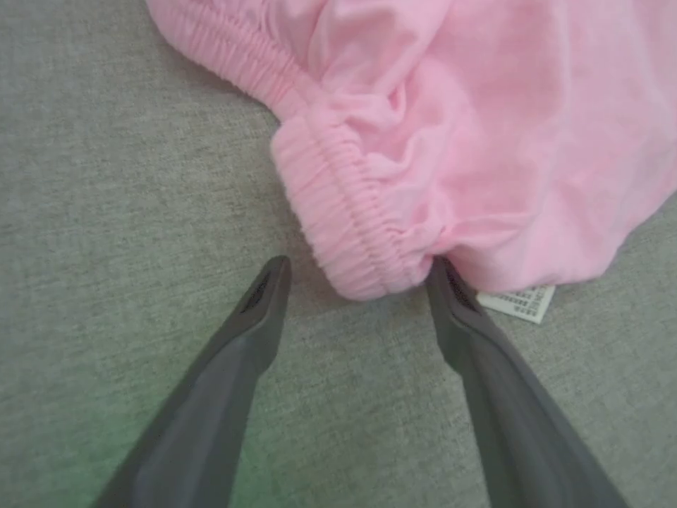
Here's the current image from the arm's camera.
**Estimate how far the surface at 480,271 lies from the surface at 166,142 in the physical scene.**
Roughly 11.2 cm in a straight line.

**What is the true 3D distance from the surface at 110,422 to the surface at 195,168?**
That's roughly 7.6 cm.

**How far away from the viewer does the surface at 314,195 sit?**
I'd estimate 9.1 cm.

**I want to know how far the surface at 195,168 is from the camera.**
Around 11.2 cm.

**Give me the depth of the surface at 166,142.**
11.2 cm, roughly.

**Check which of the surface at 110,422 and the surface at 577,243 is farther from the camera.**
The surface at 577,243 is farther.

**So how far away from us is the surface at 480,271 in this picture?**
11.3 cm from the camera.

